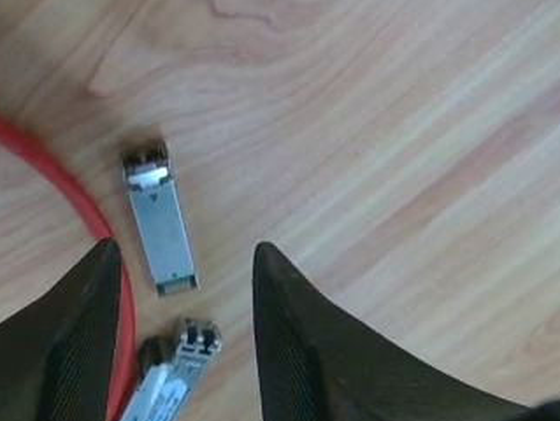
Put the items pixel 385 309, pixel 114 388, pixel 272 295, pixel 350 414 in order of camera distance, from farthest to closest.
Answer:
pixel 385 309
pixel 114 388
pixel 272 295
pixel 350 414

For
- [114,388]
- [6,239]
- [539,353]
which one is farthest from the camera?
[539,353]

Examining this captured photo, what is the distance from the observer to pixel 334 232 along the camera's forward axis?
232 mm

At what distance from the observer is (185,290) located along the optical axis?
22.0 cm

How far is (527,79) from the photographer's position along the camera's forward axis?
217 mm

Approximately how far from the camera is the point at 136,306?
22.7 cm

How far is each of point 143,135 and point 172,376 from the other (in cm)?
9.0

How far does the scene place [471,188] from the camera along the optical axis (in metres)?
0.24

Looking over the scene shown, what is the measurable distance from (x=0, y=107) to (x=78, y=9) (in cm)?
3.4

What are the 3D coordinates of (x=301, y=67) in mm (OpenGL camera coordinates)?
(6, 40, -192)

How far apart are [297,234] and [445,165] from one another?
0.171 ft

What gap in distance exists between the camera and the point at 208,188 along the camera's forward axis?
207mm

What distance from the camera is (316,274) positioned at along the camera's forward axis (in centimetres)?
24.1

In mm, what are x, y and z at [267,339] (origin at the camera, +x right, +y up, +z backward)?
(-2, -22, -120)

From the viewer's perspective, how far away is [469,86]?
213 millimetres

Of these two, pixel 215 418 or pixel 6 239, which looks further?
pixel 215 418

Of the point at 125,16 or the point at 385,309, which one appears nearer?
the point at 125,16

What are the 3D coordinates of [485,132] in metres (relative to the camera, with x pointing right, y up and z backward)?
(0.064, 0.025, -0.225)

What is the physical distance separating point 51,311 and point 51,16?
0.311 feet

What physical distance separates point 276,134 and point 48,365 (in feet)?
0.44

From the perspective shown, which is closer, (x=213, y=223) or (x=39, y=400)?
(x=39, y=400)

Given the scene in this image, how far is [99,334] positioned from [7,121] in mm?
92

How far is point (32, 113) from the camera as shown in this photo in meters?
0.18
